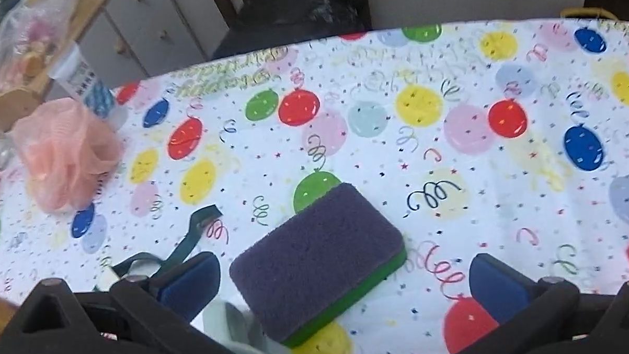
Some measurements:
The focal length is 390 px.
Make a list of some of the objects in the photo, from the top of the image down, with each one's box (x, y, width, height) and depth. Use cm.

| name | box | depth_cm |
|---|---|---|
| pink plastic object | [11, 98, 111, 114] | 32.3 |
| purple and green sponge | [229, 183, 178, 165] | 24.8 |
| dark green ribbon | [112, 205, 110, 73] | 32.1 |

